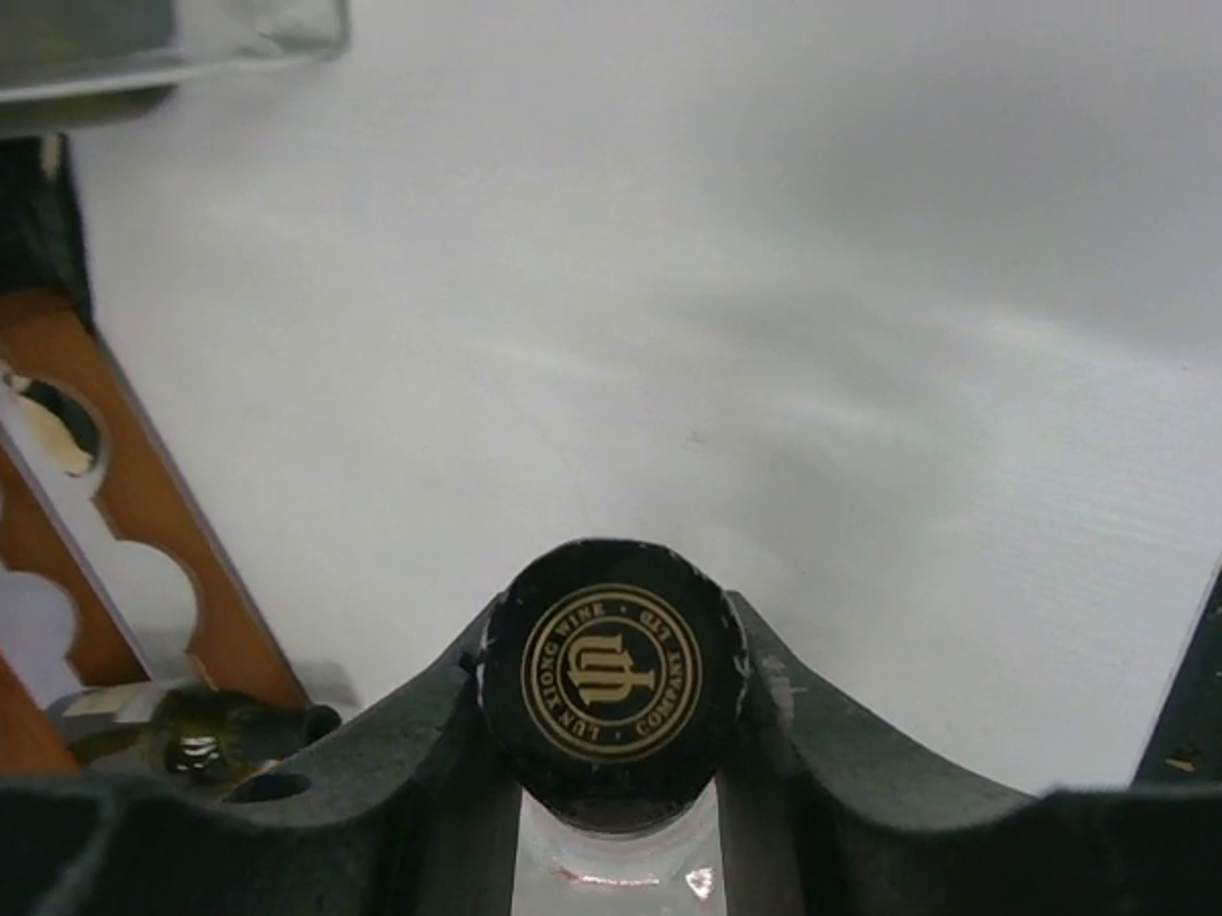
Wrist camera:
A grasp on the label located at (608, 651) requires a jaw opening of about 1.9 cm.
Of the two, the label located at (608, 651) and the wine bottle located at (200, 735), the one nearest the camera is the label.
